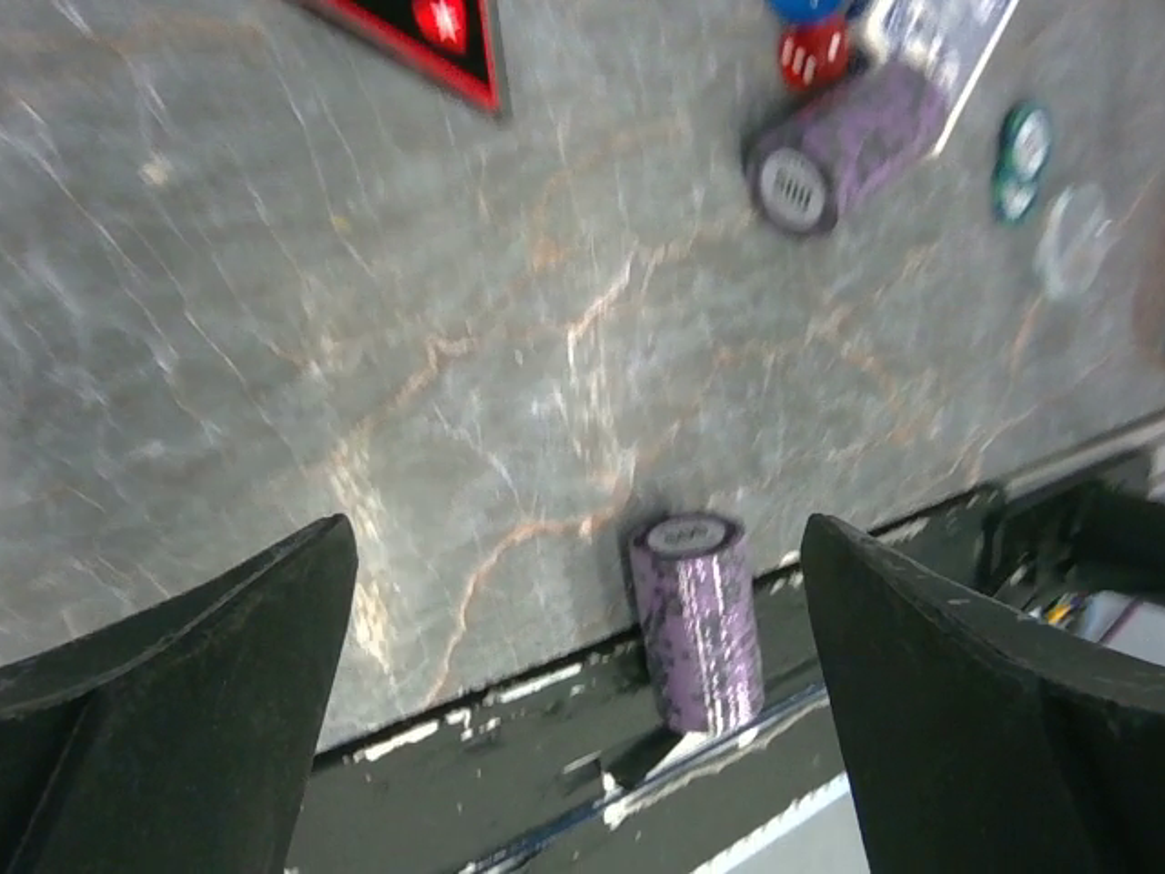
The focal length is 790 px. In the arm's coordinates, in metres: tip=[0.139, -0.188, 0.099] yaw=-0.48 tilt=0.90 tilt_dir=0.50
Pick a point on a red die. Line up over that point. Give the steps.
Red die: pixel (814, 44)
Spot straight below the gripper: (393, 458)
Error right in the image ≈ 0.154 m
Error up in the image ≈ 0.132 m
Image right, in the arm's axes = (cos(yaw), sin(yaw)) = (cos(-0.48), sin(-0.48)) = (0.887, -0.462)
Image up, in the arm's axes = (-sin(yaw), cos(yaw)) = (0.462, 0.887)
Move = error right * image right + error up * image up = 0.154 * (0.887, -0.462) + 0.132 * (0.462, 0.887) = (0.198, 0.046) m
Target = tip + move = (0.139, -0.188) + (0.198, 0.046) = (0.337, -0.142) m
Length of the move = sqrt(0.198^2 + 0.046^2) = 0.203 m
Lined up already (within 0.02 m)? 0.203 >= 0.02, so no
